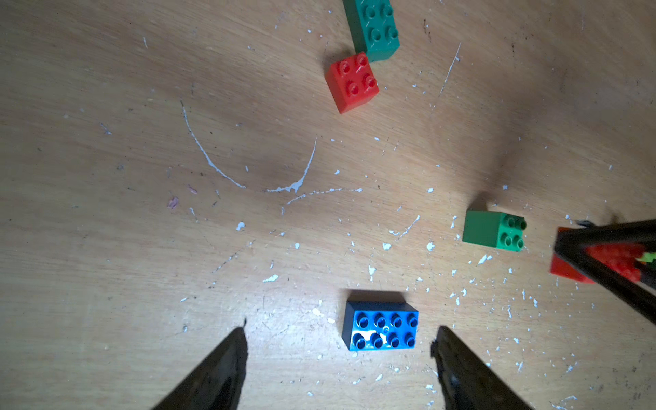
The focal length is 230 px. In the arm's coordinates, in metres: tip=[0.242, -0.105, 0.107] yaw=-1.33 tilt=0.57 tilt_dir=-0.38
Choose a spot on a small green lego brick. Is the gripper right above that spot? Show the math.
Small green lego brick: at (493, 229)
Spot straight below the gripper: (290, 269)
Error right in the image ≈ 0.183 m
Error up in the image ≈ 0.027 m
Image right, in the arm's axes = (cos(yaw), sin(yaw)) = (cos(-1.33), sin(-1.33)) = (0.238, -0.971)
Image up, in the arm's axes = (-sin(yaw), cos(yaw)) = (0.971, 0.238)
Move = error right · image right + error up · image up = 0.183 · (0.238, -0.971) + 0.027 · (0.971, 0.238) = (0.070, -0.171) m
New position = tip + move = (0.242, -0.105) + (0.070, -0.171) = (0.312, -0.276) m
Distance to move = √(0.070² + (-0.171)²) = 0.185 m
Lined up (within 0.02 m)? 0.185 ≥ 0.02, so no
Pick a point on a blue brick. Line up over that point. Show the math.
Blue brick: at (379, 323)
Spot straight below the gripper: (290, 269)
Error right in the image ≈ 0.072 m
Error up in the image ≈ -0.046 m
Image right, in the arm's axes = (cos(yaw), sin(yaw)) = (cos(-1.33), sin(-1.33)) = (0.238, -0.971)
Image up, in the arm's axes = (-sin(yaw), cos(yaw)) = (0.971, 0.238)
Move = error right · image right + error up · image up = 0.072 · (0.238, -0.971) + (-0.046) · (0.971, 0.238) = (-0.028, -0.081) m
New position = tip + move = (0.242, -0.105) + (-0.028, -0.081) = (0.214, -0.186) m
Distance to move = √((-0.028)² + (-0.081)²) = 0.086 m
Lined up already (within 0.02 m)? 0.086 ≥ 0.02, so no
